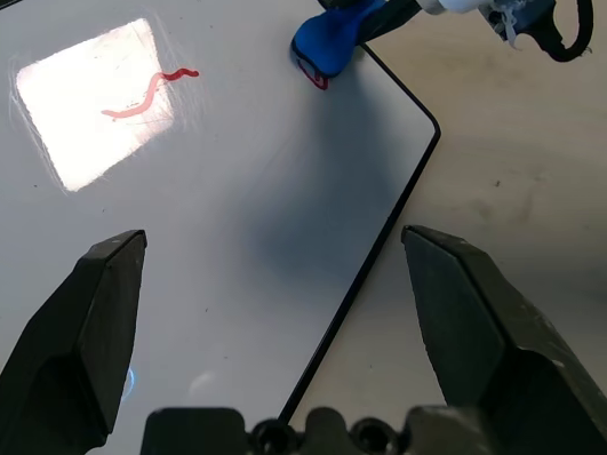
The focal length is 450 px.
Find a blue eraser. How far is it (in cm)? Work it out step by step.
Pixel: (326, 40)
Opposite edges: (309, 63), (361, 0)
Span in pixels = √((361 - 309)² + (63 - 0)²) = 82 px
Physical span ≈ 5.0 cm
Depth = focal length × physical span / span in pixels = 450 × 5.0 / 82 = 27.4 cm
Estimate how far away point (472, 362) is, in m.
0.083
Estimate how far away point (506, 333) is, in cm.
7.4
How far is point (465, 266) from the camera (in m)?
0.089
